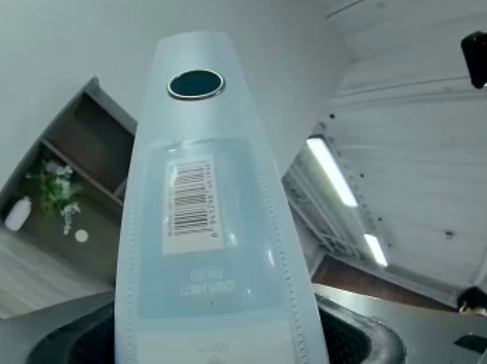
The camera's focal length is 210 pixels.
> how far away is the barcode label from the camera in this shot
8.9 cm
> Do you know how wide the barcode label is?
2.3 cm
